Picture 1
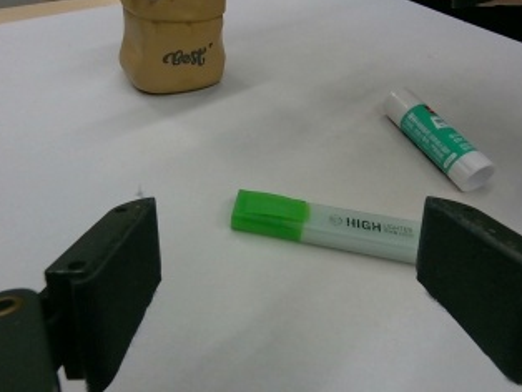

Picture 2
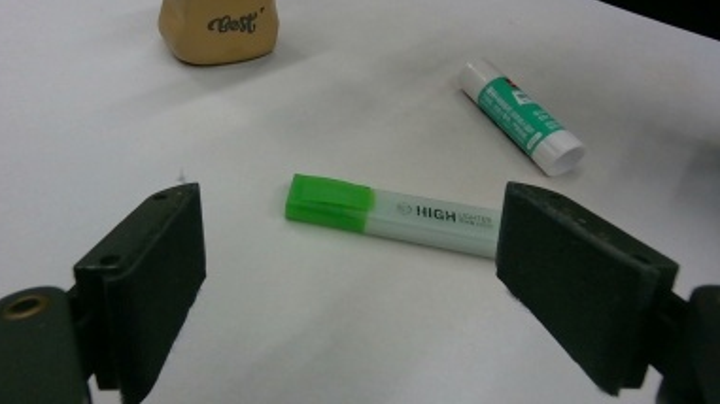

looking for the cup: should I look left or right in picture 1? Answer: Left
